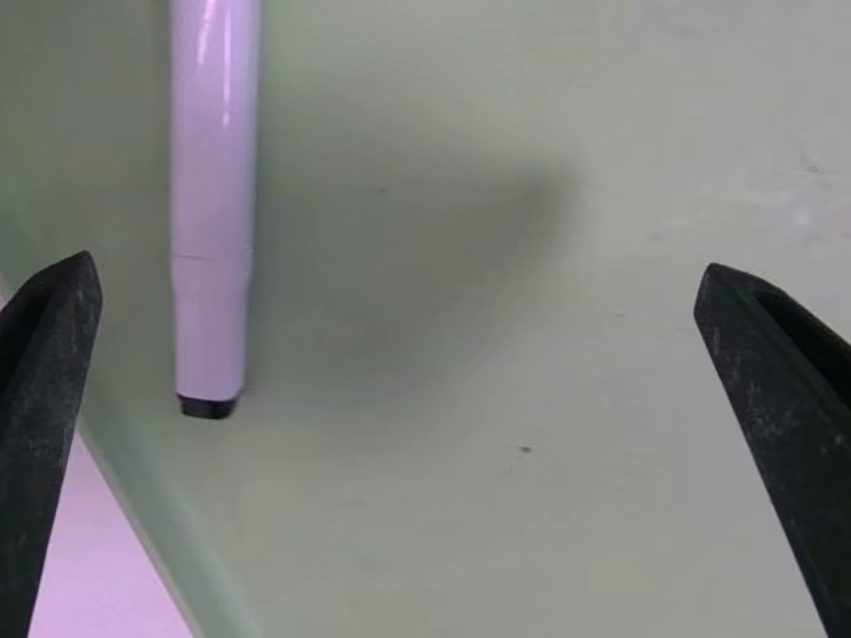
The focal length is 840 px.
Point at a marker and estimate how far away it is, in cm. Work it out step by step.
Pixel: (210, 103)
Endpoints: (170, 131), (255, 131)
Size in the image = 255 − 170 = 85 px
True size ≈ 1.6 cm
Distance = focal length × true size / size in the image = 840 × 1.6 / 85 = 15.8 cm
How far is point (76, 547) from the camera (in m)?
0.213
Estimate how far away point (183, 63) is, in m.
0.157
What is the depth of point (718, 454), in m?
0.176
